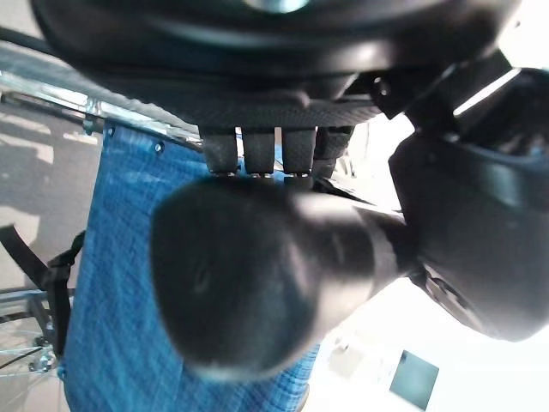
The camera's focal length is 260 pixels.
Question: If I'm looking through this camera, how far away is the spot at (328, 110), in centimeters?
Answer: 7.4

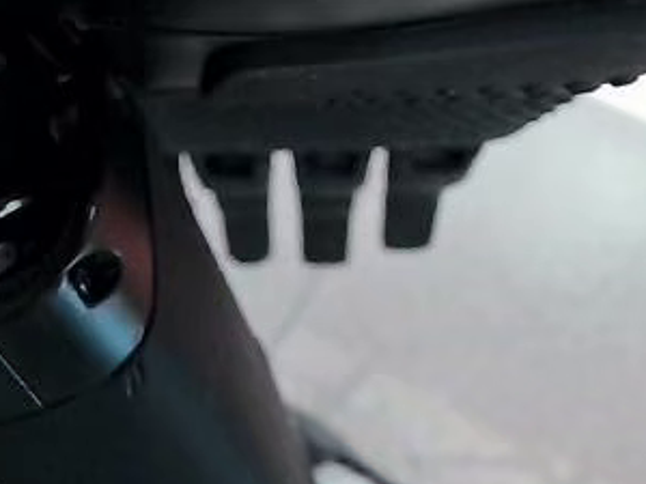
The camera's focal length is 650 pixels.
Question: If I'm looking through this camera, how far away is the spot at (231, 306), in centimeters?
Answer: 8.7

